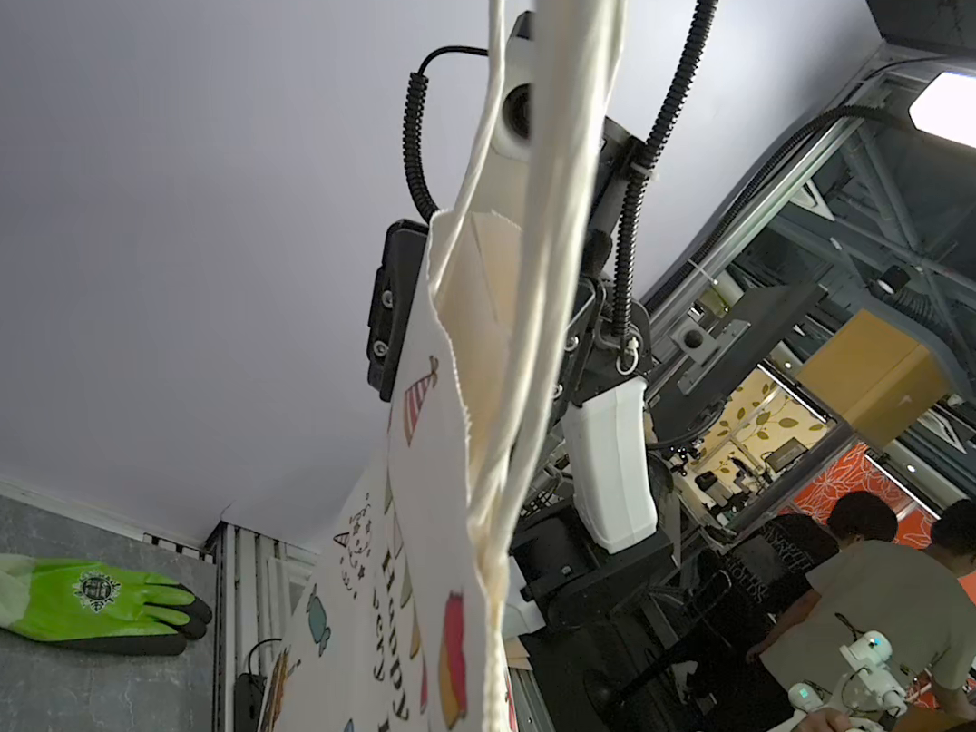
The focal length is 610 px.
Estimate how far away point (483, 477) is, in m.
0.10
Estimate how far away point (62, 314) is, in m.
0.58
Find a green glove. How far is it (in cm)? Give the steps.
Pixel: (72, 603)
Opposite edges: (67, 647), (77, 561)
Size in the image = sqrt((77 - 67)^2 + (647 - 561)^2) = 87 px
Physical size: about 8.1 cm
Depth = focal length * physical size / size in the image = 610 * 8.1 / 87 = 56.8 cm
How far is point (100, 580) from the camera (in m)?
0.61
